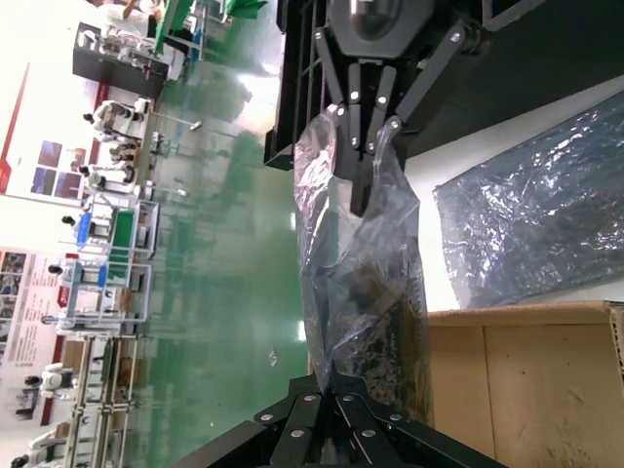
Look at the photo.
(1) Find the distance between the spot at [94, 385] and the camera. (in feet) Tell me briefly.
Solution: Somewhere near 17.7 feet.
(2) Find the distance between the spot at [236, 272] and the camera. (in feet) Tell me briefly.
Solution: Somewhere near 10.6 feet.
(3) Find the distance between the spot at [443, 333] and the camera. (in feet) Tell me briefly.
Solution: Somewhere near 1.6 feet.
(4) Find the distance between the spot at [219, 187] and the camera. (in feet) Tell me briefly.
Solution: Somewhere near 13.0 feet.
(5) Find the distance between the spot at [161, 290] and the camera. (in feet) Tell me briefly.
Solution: Somewhere near 17.9 feet.
